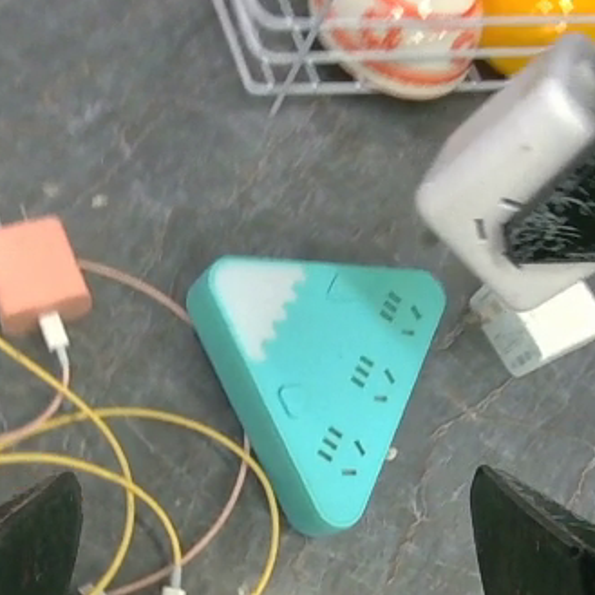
[request] To have a horizontal scan of the image reach the pink charger only after the cube at pixel (518, 167), should it begin at the right or left edge?
(A) right
(B) left
[reply] (A) right
[request] Flicking between left and right images of a stereo camera here, which would appear to jump less: the pink charger or the cube at pixel (518, 167)?
(A) the pink charger
(B) the cube
[reply] (A) the pink charger
[request] If this photo were turned upside down, would the cube at pixel (518, 167) show up to the left or right of the pink charger?
(A) right
(B) left
[reply] (B) left
[request] If both were identical tools, which would look larger to this wrist camera, the cube at pixel (518, 167) or the pink charger?
(A) the pink charger
(B) the cube
[reply] (B) the cube
